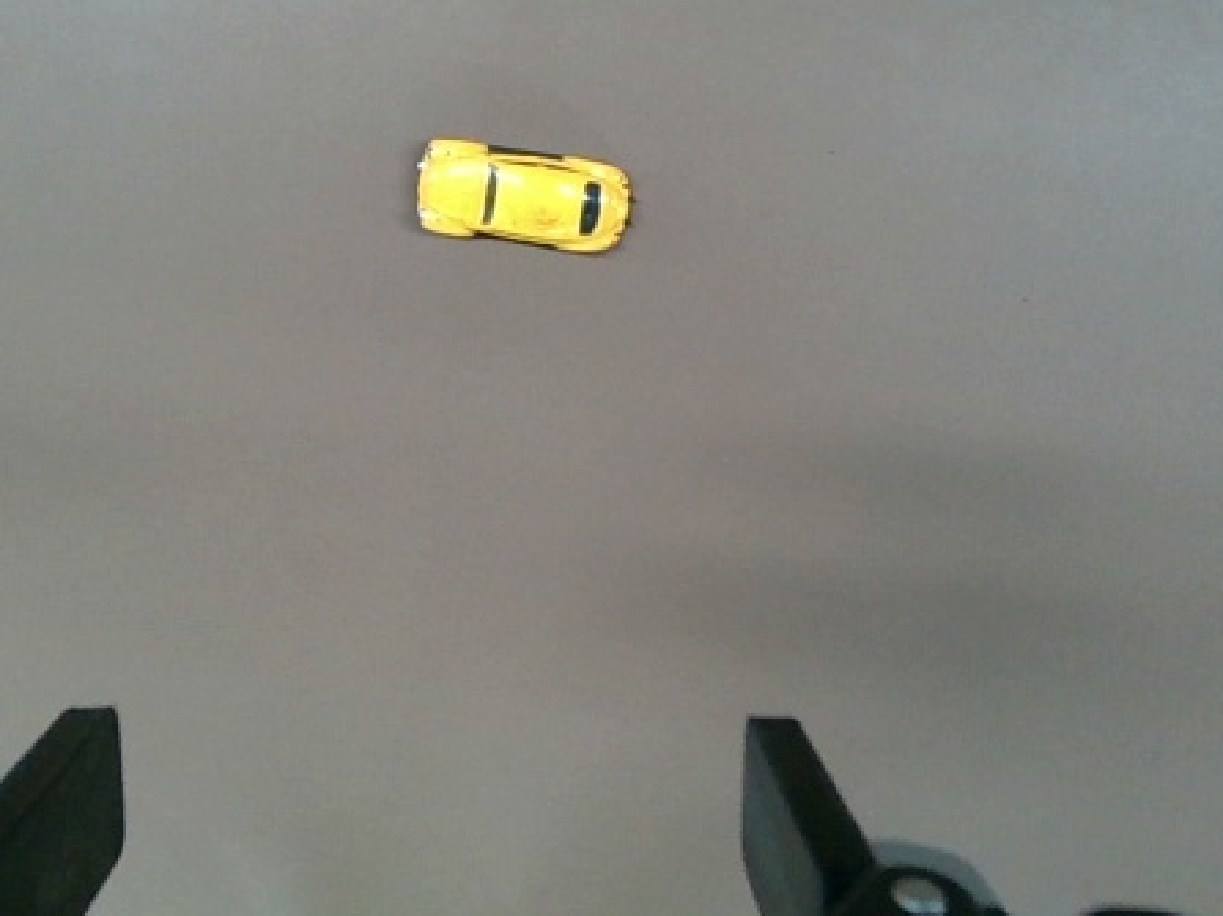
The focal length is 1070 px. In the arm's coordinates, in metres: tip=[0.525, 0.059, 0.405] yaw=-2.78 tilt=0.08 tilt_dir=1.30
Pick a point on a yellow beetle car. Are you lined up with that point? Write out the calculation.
Yellow beetle car: at (568, 204)
Going straight down, the gripper lands at: (517, 329)
Error right in the image ≈ 0.027 m
Error up in the image ≈ 0.067 m
Image right, in the arm's axes = (cos(yaw), sin(yaw)) = (cos(-2.78), sin(-2.78)) = (-0.935, -0.354)
Image up, in the arm's axes = (-sin(yaw), cos(yaw)) = (0.354, -0.935)
Move = error right · image right + error up · image up = 0.027 · (-0.935, -0.354) + 0.067 · (0.354, -0.935) = (-0.002, -0.072) m
Target = tip + move = (0.525, 0.059) + (-0.002, -0.072) = (0.523, -0.013) m
Distance to move = √((-0.002)² + (-0.072)²) = 0.072 m
Lined up (within 0.02 m)? 0.072 ≥ 0.02, so no
